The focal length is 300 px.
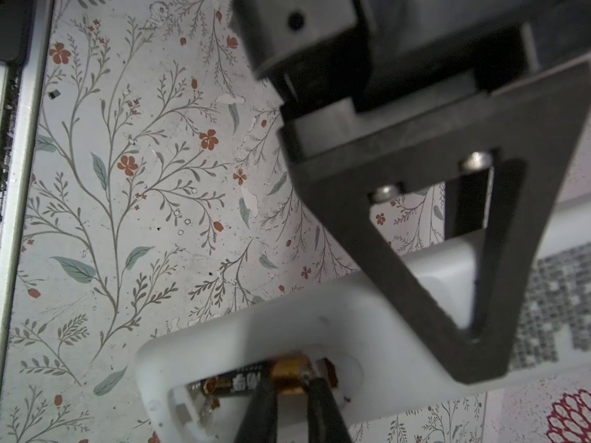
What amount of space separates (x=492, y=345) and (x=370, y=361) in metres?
0.035

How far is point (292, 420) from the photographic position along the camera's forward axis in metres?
0.104

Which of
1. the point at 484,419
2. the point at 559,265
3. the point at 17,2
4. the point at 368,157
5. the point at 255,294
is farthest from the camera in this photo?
the point at 484,419

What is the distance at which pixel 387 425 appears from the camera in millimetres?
439

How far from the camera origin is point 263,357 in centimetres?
10.1

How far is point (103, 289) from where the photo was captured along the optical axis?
0.259 m

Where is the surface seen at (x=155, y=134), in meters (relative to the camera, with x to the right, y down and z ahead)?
(-0.130, -0.076, 0.276)

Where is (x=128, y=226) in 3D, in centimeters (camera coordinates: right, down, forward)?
(-15.1, 0.4, 26.8)

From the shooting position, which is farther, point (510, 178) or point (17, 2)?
point (17, 2)

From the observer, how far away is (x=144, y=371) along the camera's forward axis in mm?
106

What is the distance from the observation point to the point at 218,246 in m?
0.308

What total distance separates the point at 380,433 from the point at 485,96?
493 millimetres

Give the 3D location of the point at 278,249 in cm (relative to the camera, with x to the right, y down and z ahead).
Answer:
(-2.0, 3.0, 34.2)

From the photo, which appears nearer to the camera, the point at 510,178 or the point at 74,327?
the point at 510,178

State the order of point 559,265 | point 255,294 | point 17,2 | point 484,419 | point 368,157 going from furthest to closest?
point 484,419 > point 255,294 > point 17,2 > point 559,265 > point 368,157

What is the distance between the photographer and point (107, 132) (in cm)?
25.8

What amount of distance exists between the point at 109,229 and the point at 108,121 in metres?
0.088

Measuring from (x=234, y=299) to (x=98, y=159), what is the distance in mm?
177

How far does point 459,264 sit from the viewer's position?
0.089 metres

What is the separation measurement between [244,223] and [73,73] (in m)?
0.190

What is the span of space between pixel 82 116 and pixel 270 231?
19.8 centimetres

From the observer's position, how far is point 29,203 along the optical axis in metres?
0.234
